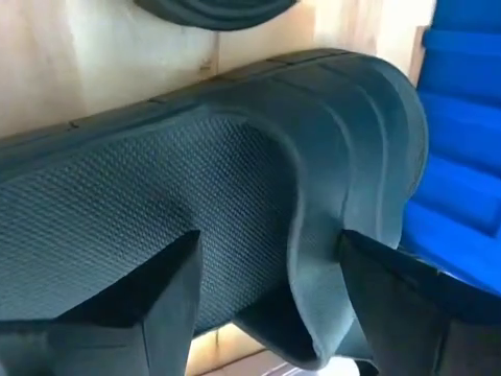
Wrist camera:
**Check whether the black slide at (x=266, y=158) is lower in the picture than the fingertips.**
Nope

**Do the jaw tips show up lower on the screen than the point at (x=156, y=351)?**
Nope

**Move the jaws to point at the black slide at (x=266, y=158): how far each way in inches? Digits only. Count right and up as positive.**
(-0.1, +0.8)

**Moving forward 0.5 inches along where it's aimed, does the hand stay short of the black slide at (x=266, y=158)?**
Yep

